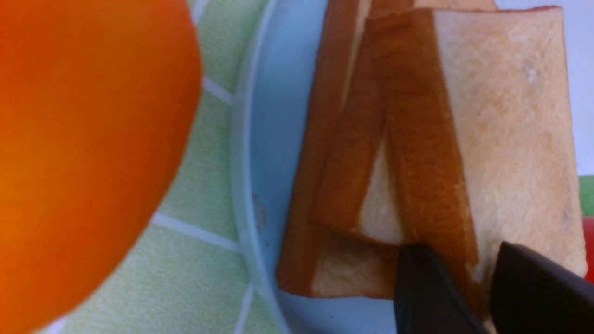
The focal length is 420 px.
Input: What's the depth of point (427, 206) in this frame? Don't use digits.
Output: Eleven centimetres
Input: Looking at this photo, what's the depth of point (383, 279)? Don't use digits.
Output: Fourteen centimetres
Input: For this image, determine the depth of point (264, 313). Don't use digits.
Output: Thirteen centimetres
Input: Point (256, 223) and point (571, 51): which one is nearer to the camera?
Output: Point (256, 223)
